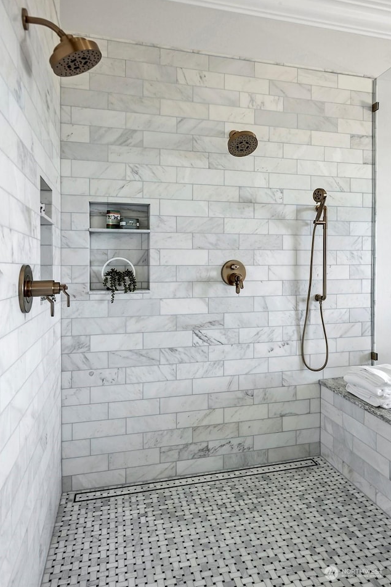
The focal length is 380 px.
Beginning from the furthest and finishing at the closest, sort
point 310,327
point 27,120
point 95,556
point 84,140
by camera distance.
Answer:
point 310,327
point 84,140
point 95,556
point 27,120

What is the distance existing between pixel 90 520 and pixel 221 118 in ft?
8.50

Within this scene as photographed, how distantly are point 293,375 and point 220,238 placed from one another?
113 cm

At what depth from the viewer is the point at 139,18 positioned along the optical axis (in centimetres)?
230

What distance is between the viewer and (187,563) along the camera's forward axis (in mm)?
1806

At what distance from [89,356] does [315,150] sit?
2.12 meters

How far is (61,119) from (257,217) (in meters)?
1.39

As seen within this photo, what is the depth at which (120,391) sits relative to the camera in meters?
2.46

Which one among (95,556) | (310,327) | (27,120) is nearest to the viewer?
(27,120)

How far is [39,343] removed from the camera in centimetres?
172

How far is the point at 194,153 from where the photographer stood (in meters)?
2.52

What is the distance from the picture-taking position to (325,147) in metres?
2.76

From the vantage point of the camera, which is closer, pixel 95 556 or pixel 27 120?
pixel 27 120

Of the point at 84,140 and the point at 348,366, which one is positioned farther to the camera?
the point at 348,366

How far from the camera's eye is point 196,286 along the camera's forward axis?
8.39 feet

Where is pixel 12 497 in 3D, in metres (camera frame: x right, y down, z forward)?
(-0.59, 0.66, 1.23)

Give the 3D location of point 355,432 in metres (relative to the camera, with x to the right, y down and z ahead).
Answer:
(1.02, 0.89, 2.42)

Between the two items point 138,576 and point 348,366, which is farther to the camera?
point 348,366

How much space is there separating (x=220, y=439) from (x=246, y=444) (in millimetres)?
201

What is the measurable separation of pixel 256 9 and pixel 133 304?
201 cm

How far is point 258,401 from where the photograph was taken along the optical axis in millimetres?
2706

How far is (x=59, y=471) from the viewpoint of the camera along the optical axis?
2303mm

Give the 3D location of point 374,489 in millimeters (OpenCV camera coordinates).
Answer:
(1061, 1161, 2250)
